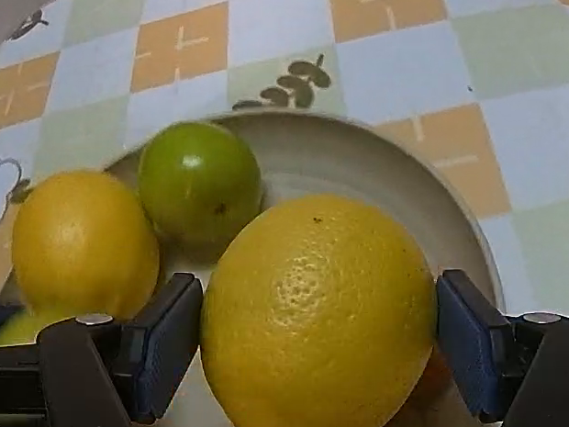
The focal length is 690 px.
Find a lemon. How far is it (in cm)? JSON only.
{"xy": [316, 326], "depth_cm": 12.5}
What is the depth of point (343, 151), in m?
0.256
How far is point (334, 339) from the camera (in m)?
0.125
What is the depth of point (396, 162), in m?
0.241
